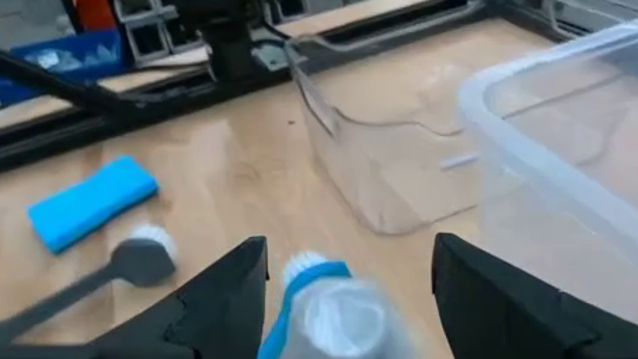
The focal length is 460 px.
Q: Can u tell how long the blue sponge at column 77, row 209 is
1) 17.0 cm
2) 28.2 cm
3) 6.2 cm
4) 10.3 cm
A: 4
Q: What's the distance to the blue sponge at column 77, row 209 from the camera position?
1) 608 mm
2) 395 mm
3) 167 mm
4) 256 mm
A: 2
